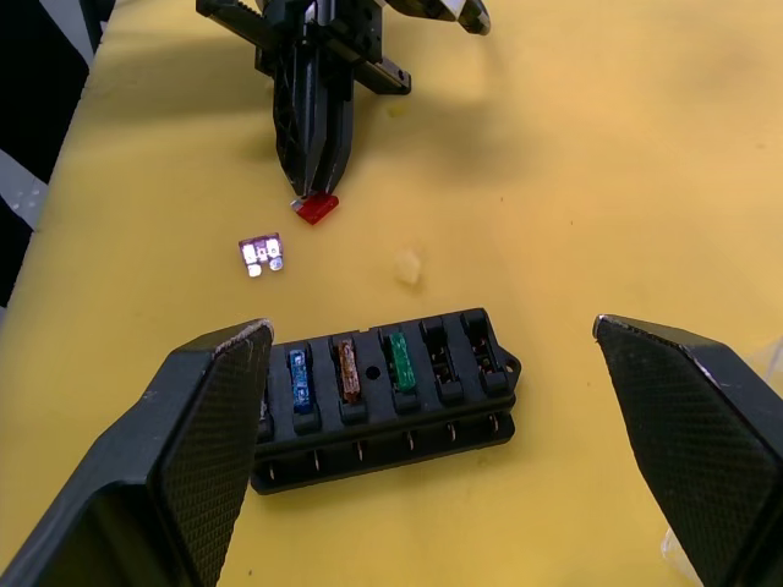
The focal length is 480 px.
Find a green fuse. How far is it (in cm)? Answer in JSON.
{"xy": [406, 379], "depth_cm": 15.4}
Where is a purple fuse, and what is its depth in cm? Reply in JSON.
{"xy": [262, 250], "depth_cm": 21.7}
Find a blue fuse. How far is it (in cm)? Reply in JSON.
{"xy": [297, 361], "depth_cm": 15.7}
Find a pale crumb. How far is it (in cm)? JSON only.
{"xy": [406, 262], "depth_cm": 22.0}
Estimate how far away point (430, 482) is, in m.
0.171
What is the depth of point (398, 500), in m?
0.168
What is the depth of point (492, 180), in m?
0.250
